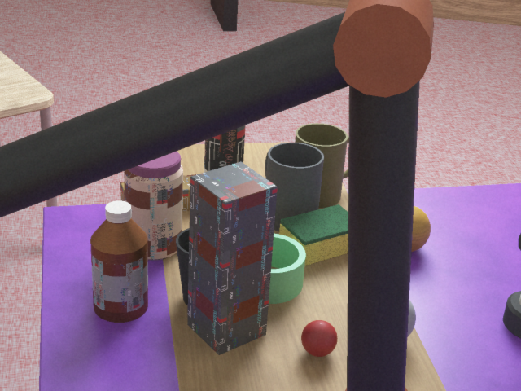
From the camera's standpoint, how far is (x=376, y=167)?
61.3 cm

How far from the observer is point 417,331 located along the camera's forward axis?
110.3 centimetres

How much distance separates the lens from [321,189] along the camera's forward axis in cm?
133.4

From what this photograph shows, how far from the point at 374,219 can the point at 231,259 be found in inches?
14.61

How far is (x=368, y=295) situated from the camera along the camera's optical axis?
2.186 ft

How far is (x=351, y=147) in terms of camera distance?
2.044 feet

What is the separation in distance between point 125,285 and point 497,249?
21.60 inches

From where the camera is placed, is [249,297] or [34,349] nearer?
[249,297]

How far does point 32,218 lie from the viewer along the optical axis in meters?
2.586

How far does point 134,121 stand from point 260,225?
409 millimetres

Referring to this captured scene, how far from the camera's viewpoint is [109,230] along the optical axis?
3.411 ft

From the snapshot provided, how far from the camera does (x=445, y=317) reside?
1.132 meters

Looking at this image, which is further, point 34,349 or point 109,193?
point 109,193

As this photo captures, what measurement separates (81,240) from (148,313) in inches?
7.53

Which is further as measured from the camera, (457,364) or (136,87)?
(136,87)

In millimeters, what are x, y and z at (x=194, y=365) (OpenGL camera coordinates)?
(-76, -196, -1025)

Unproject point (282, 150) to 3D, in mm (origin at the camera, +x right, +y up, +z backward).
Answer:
(33, 66, -1297)
